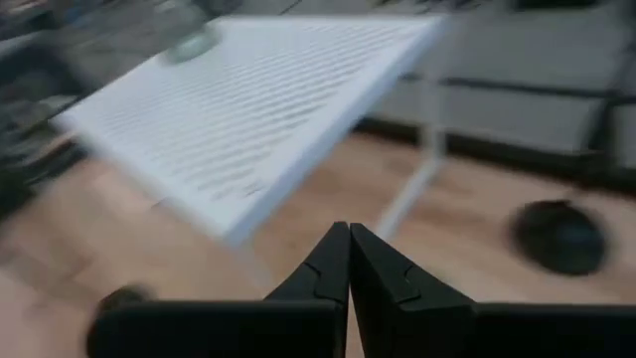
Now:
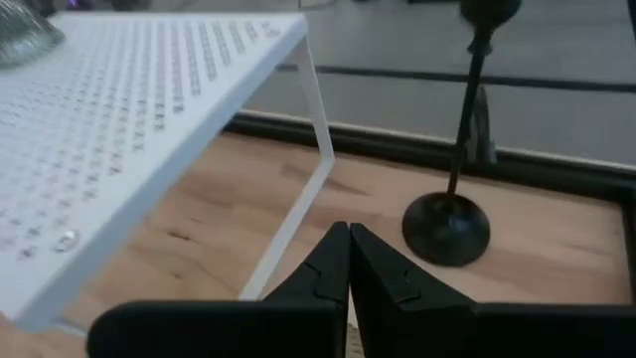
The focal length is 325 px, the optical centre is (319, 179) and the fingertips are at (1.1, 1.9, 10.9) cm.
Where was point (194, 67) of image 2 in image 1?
[331, 68]
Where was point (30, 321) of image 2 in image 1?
[232, 237]
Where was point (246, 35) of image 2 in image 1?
[381, 37]
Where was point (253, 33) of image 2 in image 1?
[387, 36]
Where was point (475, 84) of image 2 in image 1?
[610, 100]
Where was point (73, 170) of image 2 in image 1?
[241, 143]
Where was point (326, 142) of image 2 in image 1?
[440, 142]
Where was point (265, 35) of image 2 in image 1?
[397, 37]
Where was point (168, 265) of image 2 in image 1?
[287, 237]
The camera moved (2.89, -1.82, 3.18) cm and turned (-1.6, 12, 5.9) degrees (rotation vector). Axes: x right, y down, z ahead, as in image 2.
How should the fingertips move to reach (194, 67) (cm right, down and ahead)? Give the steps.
Match in image 1: (331, 68)
Lens distortion: small
With the camera's turn undone = (331, 68) rotated by (1.6, -12, -5.9) degrees = (250, 59)
Shift in x = 250 - 194 = 56 px
Pixels from centre = 250 - 319 = -69 px
Depth = (focal length * move right - pixels from centre * move ahead) / shift = (325 * 2.89 - (-69) * 3.18) / 56 = (939.25 - (-219.42)) / 56 = 1158.67 / 56 = 20.7 cm
Right of the camera = (x - centre x) * depth / focal length = (194 - 319) * 20.7 / 325 = -8.0 cm
Down from the camera = (y - centre y) * depth / focal length = (67 - 179) * 20.7 / 325 = -7.1 cm
Offset = (right, down, depth) - fingertips = (-8.0, -7.1, 20.7) - (1.1, 1.9, 10.9) = (-9.1, -9.0, 9.8) cm
If I closed now, would that point be between the fingertips? no
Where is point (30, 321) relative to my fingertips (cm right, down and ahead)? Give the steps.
Match in image 1: (232, 237)
Lens distortion: small
With the camera's turn undone = (232, 237) rotated by (1.6, -12, -5.9) degrees = (161, 245)
Shift in x = 161 - 30 = 131 px
Pixels from centre = 161 - 319 = -158 px
Depth = (focal length * move right - pixels from centre * move ahead) / shift = (325 * 2.89 - (-158) * 3.18) / 131 = (939.25 - (-502.44)) / 131 = 1441.69 / 131 = 11.0 cm
Right of the camera ≈ -9.9 cm
Down from the camera ≈ 4.9 cm
Offset = (right, down, depth) - fingertips = (-9.9, 4.9, 11.0) - (1.1, 1.9, 10.9) = (-11.0, 3.0, 0.1) cm
If I closed now, would that point be between the fingertips? no
